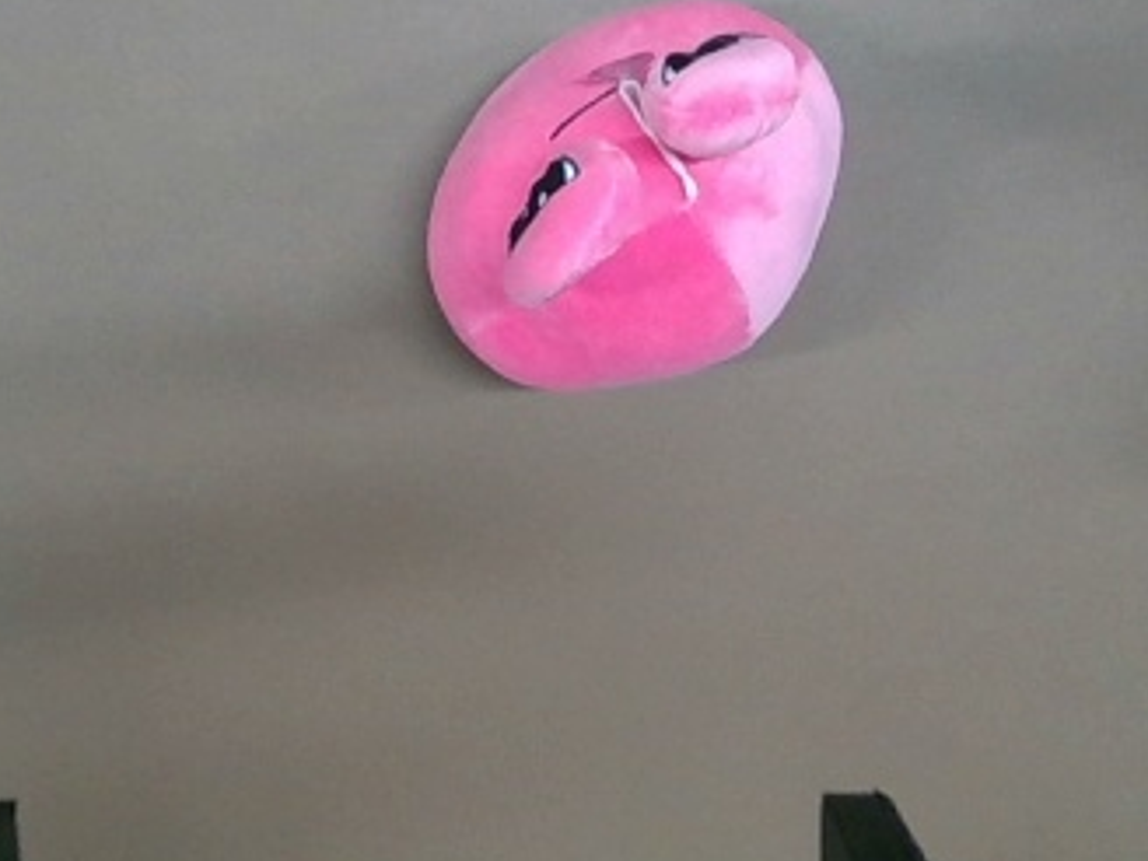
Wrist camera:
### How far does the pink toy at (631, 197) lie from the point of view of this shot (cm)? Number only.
48.1

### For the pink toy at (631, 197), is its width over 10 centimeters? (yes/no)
yes

